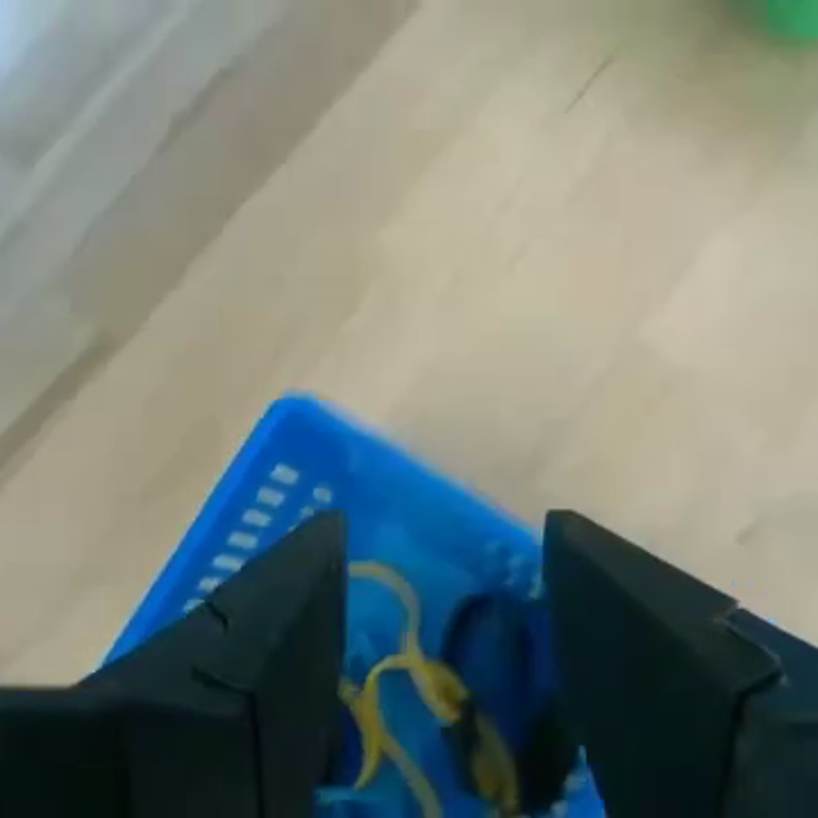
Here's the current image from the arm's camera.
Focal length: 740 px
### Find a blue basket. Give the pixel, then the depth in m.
(301, 455), 0.199 metres

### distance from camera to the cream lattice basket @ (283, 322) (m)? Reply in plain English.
I can't find the cream lattice basket in this picture.

